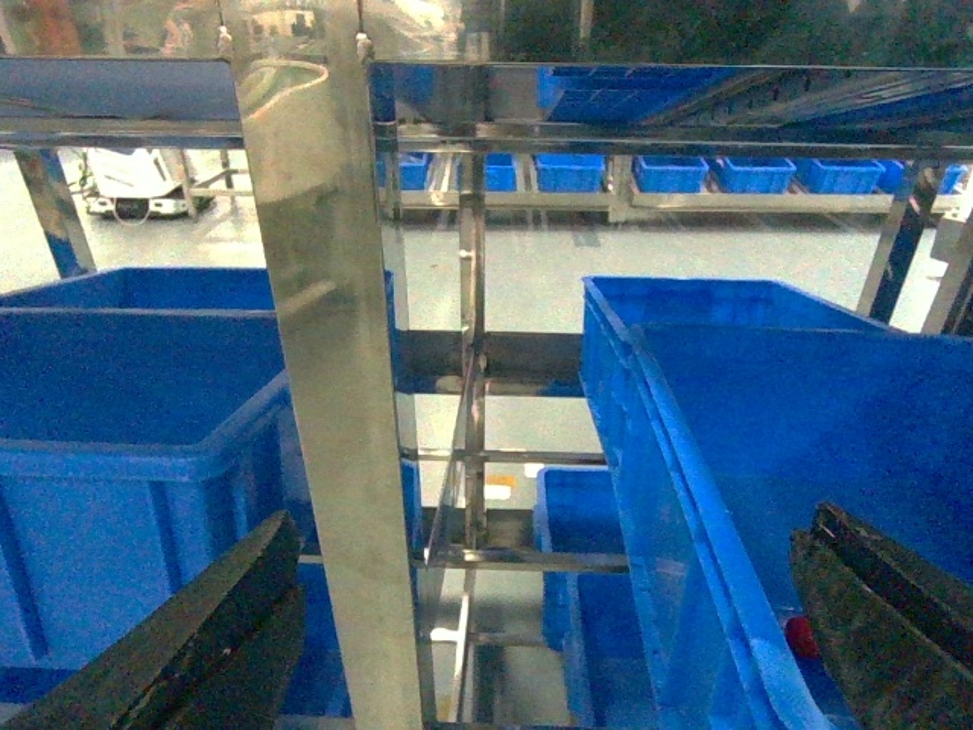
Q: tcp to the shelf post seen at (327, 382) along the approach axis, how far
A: About 4.3 in, forward only.
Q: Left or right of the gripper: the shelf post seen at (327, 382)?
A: left
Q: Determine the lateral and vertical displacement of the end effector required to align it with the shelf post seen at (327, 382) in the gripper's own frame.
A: It's 2.6 in left and 1.5 in down in the gripper's frame.
